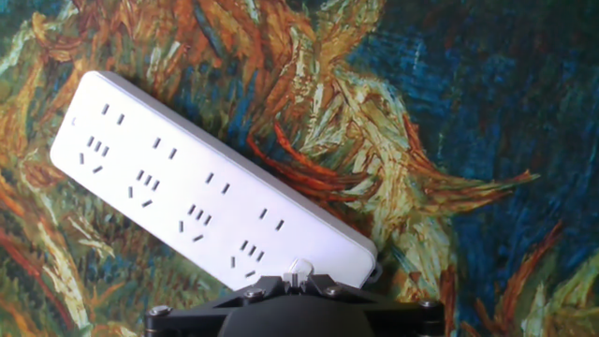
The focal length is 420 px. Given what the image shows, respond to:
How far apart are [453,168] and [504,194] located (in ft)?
0.111

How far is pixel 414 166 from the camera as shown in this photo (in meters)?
0.269

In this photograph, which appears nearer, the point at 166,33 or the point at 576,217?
the point at 576,217

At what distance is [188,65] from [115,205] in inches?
4.23

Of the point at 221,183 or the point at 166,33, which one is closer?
the point at 221,183

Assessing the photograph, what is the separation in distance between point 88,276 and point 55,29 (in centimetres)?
18.8

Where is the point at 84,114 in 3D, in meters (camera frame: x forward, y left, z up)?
(0.282, 0.145, 0.033)

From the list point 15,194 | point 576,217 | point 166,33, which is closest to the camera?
point 576,217

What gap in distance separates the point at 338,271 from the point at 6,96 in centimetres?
28.4

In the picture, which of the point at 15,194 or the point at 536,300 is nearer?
the point at 536,300

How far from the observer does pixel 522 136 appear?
254 millimetres

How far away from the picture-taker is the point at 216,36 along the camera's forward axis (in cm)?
28.5

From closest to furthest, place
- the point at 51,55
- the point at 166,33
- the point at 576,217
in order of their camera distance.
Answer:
the point at 576,217 < the point at 166,33 < the point at 51,55

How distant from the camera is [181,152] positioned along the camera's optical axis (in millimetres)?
272

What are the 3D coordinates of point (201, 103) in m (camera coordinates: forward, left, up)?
(0.294, 0.070, 0.043)

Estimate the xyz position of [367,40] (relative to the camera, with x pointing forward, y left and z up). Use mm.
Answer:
(266, -41, 78)

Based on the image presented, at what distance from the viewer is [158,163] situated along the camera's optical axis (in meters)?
0.276

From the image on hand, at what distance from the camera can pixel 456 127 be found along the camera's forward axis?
262 mm

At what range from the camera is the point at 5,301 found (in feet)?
1.162

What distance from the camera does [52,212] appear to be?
33.1 centimetres

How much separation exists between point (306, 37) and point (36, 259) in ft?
0.905

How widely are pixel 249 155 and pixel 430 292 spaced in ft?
0.496

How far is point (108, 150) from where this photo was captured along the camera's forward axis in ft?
0.925
